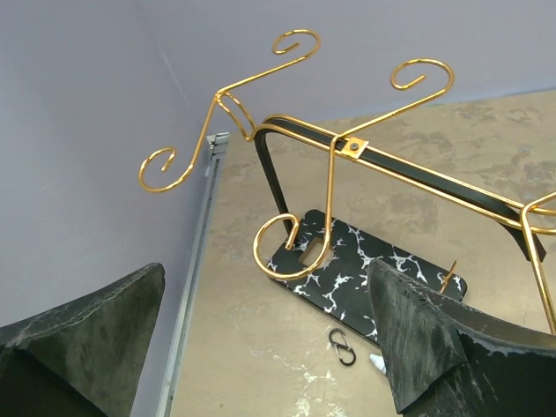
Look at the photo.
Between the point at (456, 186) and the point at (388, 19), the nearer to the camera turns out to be the point at (456, 186).
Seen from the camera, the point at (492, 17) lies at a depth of 56.7 cm.
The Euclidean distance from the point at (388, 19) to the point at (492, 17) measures 17.4 cm.
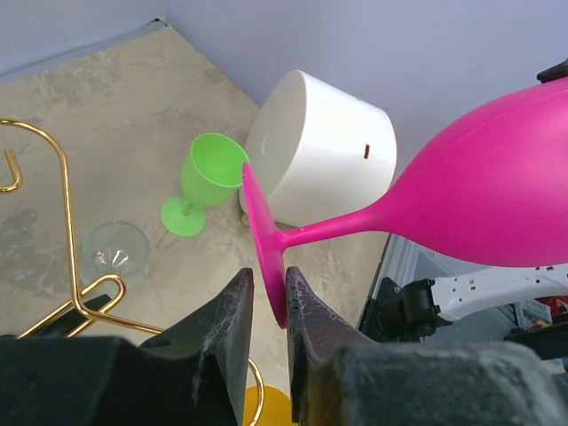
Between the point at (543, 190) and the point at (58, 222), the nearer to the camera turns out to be the point at (543, 190).
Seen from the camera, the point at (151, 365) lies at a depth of 4.1 cm.
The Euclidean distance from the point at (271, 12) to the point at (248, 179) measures 68.5 cm.
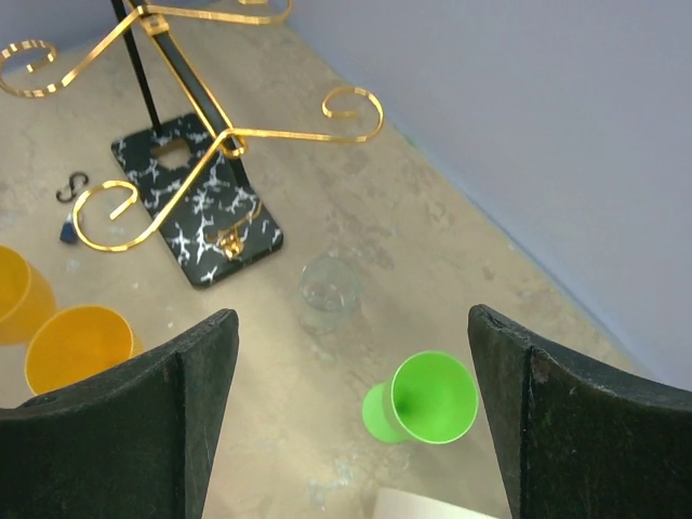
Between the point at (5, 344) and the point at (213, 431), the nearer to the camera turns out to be the point at (213, 431).
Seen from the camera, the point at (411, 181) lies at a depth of 69.5 cm.
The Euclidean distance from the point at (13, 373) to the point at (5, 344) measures 12.6 cm.
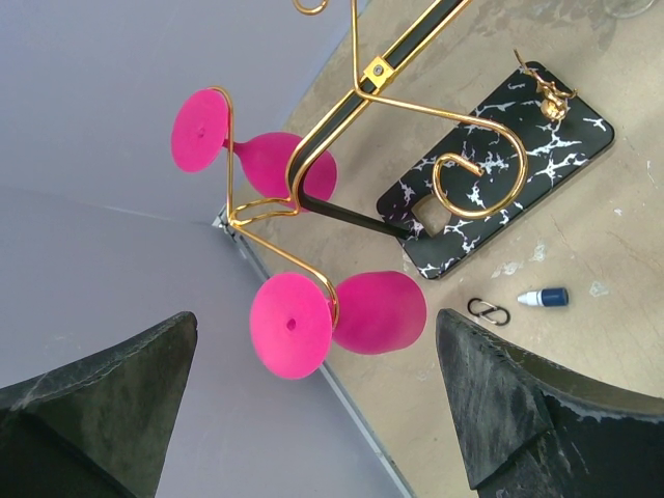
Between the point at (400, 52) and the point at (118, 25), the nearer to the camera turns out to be the point at (400, 52).
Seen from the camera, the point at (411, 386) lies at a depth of 54.0 cm.
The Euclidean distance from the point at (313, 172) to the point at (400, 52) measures 19.0 cm.
